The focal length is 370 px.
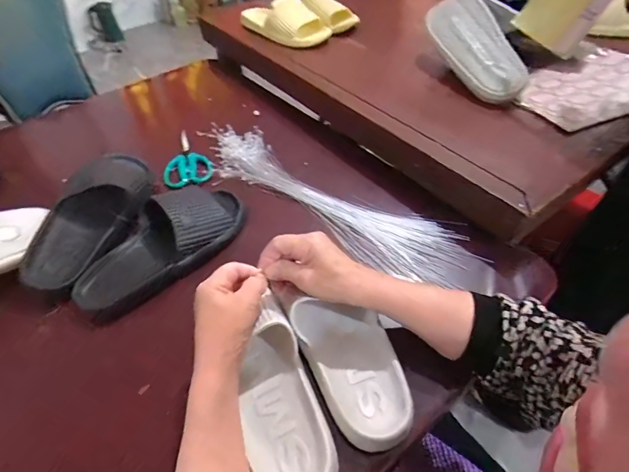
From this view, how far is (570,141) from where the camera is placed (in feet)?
1.91

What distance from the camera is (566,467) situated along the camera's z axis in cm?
8.7

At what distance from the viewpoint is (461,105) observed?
64.7 cm

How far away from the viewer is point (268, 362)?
0.43 m

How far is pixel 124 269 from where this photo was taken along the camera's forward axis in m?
0.51

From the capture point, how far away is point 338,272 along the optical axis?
39.2 centimetres

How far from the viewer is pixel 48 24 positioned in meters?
1.34

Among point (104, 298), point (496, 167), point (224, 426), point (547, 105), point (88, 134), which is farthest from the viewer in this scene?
point (88, 134)

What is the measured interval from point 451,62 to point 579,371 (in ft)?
1.90

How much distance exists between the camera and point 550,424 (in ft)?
1.18

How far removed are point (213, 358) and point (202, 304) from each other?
0.05 metres

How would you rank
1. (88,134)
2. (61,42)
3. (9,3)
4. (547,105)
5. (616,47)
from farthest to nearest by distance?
(88,134) > (61,42) > (9,3) > (616,47) > (547,105)

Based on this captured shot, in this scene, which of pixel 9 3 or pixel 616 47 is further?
pixel 9 3

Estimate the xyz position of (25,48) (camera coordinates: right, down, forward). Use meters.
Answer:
(-1.016, -0.658, 1.308)

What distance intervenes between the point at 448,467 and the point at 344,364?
1.037 ft

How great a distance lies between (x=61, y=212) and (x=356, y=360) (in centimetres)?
48.1

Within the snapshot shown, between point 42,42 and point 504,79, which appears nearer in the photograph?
point 504,79

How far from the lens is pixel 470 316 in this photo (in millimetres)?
386

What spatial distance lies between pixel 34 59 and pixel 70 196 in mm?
1156

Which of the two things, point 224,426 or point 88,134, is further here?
point 88,134

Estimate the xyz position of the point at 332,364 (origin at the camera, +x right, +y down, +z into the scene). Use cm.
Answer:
(2.0, 14.4, 41.7)

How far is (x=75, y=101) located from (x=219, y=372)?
5.186 feet

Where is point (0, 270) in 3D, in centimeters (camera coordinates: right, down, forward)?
(-42.5, 4.6, 50.4)
